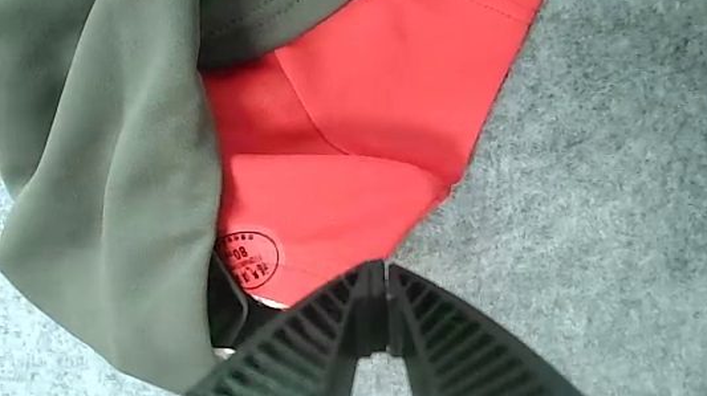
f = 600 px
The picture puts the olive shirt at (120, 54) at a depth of 201 millimeters.
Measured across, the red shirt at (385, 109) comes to 82 millimeters.
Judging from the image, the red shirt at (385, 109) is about 134 millimeters long.
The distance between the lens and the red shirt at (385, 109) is 238 millimeters.
